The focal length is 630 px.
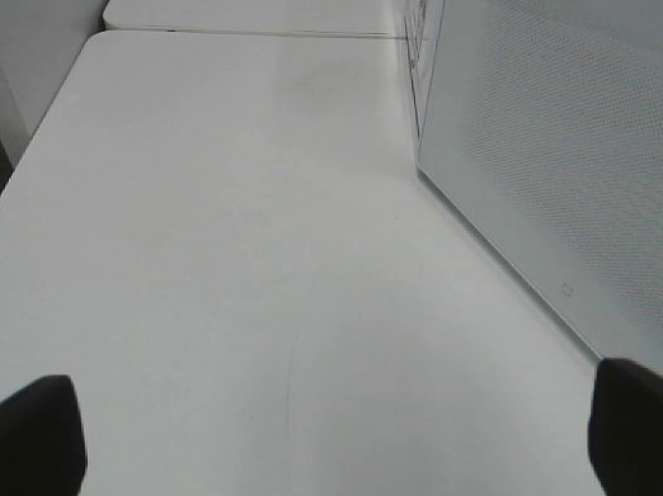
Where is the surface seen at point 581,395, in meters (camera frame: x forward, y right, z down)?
(0.406, 0.160, 0.094)

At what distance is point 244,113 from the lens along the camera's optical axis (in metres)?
0.601

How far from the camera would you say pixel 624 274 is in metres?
0.368

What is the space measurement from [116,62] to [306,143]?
23.8cm

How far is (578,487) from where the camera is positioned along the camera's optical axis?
36.4cm

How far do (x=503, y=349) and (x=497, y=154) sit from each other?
134 mm

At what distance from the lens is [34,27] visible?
56.9cm

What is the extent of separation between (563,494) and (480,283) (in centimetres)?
15.6

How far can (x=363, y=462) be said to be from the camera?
1.213 ft

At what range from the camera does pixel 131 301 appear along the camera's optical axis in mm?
447

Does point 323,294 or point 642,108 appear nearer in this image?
point 642,108

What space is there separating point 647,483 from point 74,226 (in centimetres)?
47.1

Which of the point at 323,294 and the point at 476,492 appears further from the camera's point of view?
the point at 323,294

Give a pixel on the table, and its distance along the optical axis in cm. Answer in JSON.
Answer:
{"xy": [217, 283], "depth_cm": 46.0}

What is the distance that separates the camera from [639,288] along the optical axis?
0.362 metres

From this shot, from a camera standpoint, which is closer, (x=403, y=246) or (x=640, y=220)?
(x=640, y=220)

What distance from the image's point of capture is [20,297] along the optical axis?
0.448 meters

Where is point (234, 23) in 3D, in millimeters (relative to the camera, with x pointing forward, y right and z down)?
(714, -111, -256)
